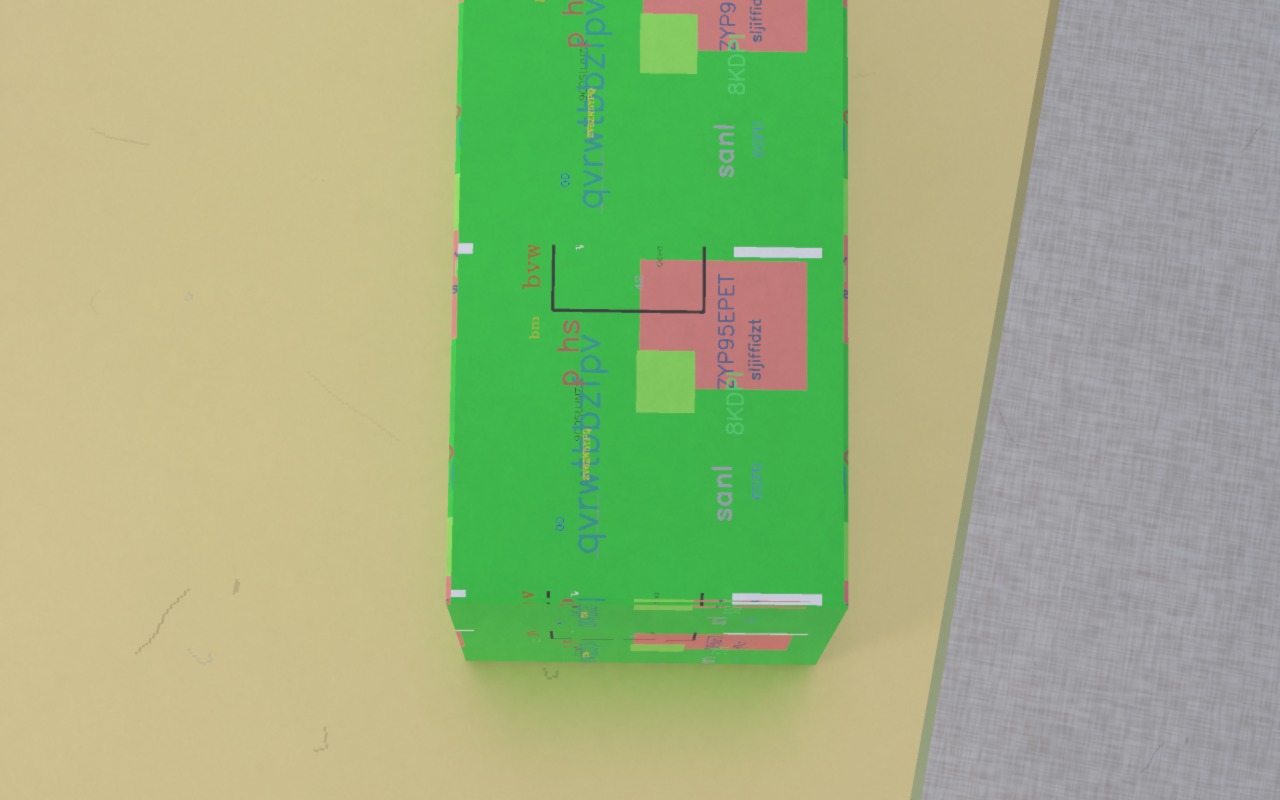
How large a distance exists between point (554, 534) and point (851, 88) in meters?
0.135

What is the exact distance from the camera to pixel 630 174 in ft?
1.706

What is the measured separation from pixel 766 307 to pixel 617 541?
0.144 feet

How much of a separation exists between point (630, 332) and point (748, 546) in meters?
0.038

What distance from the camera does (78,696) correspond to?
1.914 feet

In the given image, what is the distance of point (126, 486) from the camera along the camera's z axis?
59.1 cm

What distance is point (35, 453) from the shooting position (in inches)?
23.30

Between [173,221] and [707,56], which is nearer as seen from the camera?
[707,56]

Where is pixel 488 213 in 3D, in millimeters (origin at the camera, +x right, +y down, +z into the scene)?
(-24, -29, 519)

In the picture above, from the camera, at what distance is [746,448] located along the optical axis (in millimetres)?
512

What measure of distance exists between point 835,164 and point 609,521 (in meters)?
0.067

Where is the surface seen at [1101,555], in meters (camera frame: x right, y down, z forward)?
(0.198, 0.067, 1.412)

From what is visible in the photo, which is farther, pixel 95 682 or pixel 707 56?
pixel 95 682

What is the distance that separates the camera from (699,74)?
20.61 inches

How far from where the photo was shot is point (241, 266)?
1.964 feet

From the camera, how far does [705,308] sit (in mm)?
516

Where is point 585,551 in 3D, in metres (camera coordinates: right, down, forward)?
(-0.008, 0.023, 0.509)

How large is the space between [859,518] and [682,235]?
0.093m

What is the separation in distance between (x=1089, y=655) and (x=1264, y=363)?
150mm

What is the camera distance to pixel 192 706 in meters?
0.583
